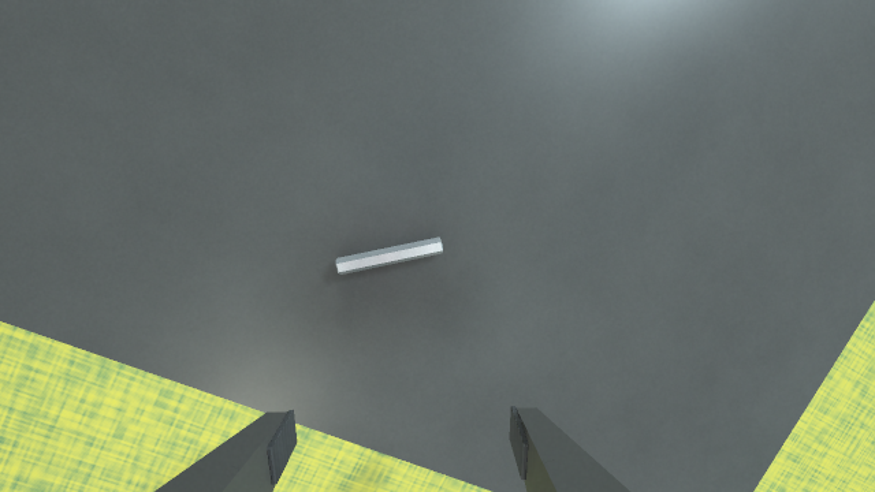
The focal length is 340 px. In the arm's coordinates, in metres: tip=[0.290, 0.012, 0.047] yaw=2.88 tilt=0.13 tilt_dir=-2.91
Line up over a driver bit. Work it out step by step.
Driver bit: at (388, 256)
Spot straight below the gripper: (400, 361)
Offset right in the picture ≈ -0.004 m
Offset up in the picture ≈ 0.049 m
Picture right, in the arm's axes = (cos(yaw), sin(yaw)) = (cos(2.88), sin(2.88)) = (-0.966, 0.259)
Picture up, in the arm's axes = (-sin(yaw), cos(yaw)) = (-0.259, -0.966)
Move = offset right · picture right + offset up · picture up = -0.004 · (-0.966, 0.259) + 0.049 · (-0.259, -0.966) = (-0.009, -0.048) m
Goal = tip + move = (0.290, 0.012) + (-0.009, -0.048) = (0.281, -0.036) m
Length of the move = √((-0.009)² + (-0.048)²) = 0.049 m
Lined up before moving (within 0.02 m)? 0.049 ≥ 0.02, so no
